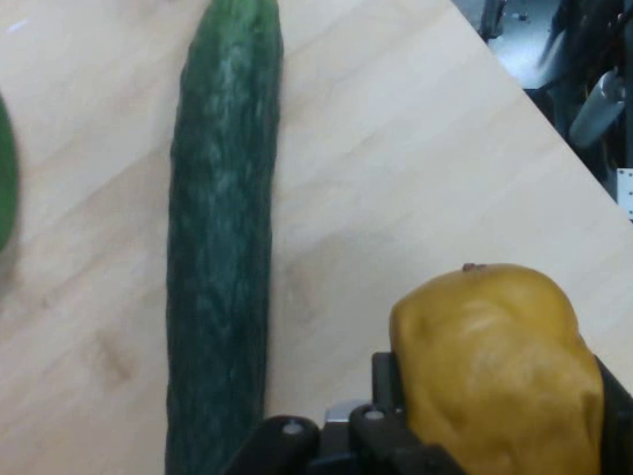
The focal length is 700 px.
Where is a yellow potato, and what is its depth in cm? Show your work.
Pixel: (497, 379)
Opposite edges: (401, 380), (602, 380)
Size in the image = 602 - 401 = 201 px
Actual size ≈ 4.4 cm
Distance = focal length · actual size / size in the image = 700 · 4.4 / 201 = 15.3 cm
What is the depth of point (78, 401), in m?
0.277
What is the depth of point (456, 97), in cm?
28.9
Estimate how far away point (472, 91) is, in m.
0.289
